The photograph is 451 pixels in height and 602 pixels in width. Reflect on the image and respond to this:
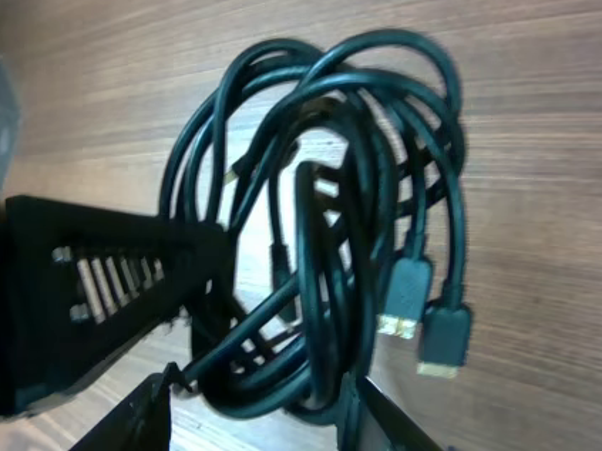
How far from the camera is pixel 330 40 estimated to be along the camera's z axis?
39.6 cm

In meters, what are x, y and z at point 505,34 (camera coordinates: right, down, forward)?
(0.139, -0.131, 0.328)

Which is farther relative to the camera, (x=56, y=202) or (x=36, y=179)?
(x=36, y=179)

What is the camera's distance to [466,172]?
325 mm

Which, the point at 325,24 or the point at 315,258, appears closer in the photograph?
the point at 315,258

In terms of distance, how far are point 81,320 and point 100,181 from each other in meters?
0.416

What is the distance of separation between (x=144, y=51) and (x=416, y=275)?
0.477 metres

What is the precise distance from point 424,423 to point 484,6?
11.45 inches

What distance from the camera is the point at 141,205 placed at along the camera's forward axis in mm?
474

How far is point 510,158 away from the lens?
313 mm

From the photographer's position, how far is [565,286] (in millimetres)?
287

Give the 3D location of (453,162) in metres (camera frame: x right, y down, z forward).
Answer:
(0.050, -0.021, 0.158)

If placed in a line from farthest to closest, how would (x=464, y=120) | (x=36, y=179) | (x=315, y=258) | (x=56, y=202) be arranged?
(x=36, y=179)
(x=464, y=120)
(x=56, y=202)
(x=315, y=258)

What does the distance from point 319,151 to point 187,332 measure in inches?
7.94

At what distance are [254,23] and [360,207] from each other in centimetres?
35.5

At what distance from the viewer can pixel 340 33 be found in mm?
391

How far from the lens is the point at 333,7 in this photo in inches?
15.74

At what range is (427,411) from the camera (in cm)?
31.0

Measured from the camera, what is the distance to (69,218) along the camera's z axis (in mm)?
150

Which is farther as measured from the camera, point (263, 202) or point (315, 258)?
point (263, 202)

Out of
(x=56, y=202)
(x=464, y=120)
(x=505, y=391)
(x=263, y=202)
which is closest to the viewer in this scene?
(x=56, y=202)

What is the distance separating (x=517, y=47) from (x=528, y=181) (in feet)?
0.306

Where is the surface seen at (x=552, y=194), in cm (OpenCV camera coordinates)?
(15.5, -1.9, 29.9)
